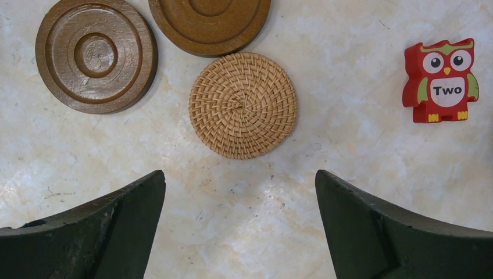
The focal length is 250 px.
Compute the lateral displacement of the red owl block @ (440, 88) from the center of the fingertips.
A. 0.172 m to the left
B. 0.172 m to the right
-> B
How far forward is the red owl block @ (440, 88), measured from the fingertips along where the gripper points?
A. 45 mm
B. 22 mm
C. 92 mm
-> C
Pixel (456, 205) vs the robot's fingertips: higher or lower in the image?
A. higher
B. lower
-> B
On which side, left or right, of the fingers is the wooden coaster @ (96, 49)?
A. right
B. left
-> B
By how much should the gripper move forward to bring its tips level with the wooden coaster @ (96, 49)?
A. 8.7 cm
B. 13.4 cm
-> B
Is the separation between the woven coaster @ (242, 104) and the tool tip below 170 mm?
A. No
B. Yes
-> B
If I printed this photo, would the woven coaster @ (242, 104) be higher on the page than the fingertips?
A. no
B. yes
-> B
